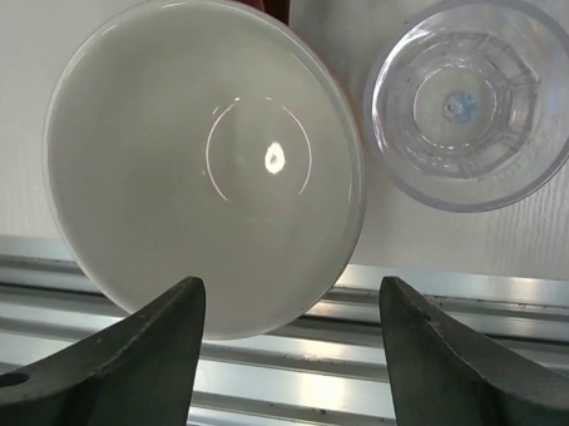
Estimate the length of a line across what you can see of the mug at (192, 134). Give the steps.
Real span ≈ 10.9 cm
Opposite edges: (147, 3), (262, 331)
Span in the image = √((262 − 147)² + (331 − 3)²) = 348 px
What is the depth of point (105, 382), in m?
0.07
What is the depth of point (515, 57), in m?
0.18
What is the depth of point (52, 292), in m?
0.28
